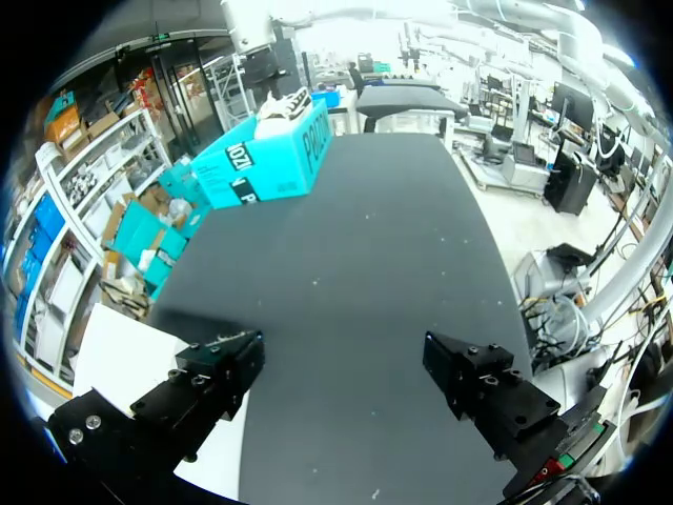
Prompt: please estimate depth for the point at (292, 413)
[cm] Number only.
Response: 21.6

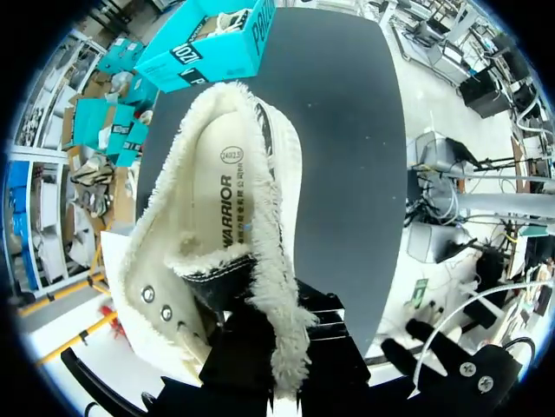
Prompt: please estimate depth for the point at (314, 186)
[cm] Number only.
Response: 36.2

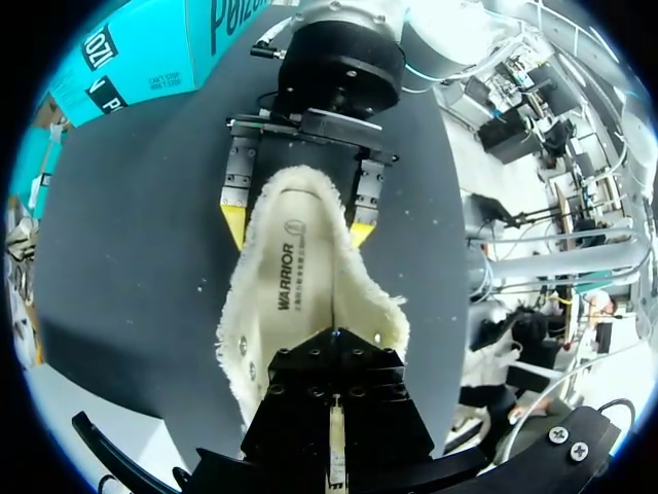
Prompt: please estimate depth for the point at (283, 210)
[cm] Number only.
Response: 16.6

